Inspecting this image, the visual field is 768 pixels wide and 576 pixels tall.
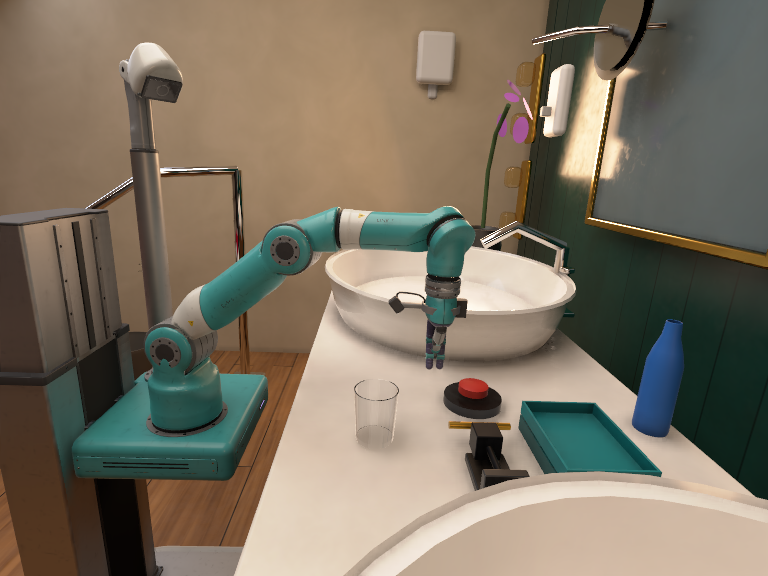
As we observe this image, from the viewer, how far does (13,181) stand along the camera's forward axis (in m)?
2.70

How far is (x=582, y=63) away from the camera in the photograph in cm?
207.8

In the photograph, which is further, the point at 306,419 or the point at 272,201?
the point at 272,201

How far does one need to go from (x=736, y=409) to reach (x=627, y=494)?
1031mm

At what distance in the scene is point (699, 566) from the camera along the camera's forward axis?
1.320ft

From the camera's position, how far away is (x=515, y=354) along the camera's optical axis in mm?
1042

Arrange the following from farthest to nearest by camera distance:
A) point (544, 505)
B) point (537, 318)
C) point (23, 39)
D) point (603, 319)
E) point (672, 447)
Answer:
point (23, 39) > point (603, 319) > point (537, 318) > point (672, 447) > point (544, 505)

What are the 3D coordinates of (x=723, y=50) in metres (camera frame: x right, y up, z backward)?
(0.930, 0.651, -1.170)

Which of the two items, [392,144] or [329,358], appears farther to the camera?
[392,144]

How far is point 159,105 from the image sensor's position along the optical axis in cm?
260.4

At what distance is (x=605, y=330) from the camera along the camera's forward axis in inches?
70.51

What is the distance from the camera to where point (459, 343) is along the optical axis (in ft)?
3.21

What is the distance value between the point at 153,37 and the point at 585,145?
2486mm

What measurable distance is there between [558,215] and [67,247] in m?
2.16

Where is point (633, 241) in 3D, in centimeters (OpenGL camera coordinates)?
(94.8, 17.7, -162.3)

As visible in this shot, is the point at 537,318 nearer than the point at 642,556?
No

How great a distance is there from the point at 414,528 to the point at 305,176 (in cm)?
260.2

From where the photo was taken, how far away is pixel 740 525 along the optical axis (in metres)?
0.39

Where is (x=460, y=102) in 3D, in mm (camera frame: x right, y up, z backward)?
(473, 1147, -2643)

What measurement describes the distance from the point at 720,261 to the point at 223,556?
63.59 inches

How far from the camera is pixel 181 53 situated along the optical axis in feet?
8.31

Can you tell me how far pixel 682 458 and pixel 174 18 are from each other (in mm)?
3082

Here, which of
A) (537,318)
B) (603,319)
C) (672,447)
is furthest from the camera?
(603,319)
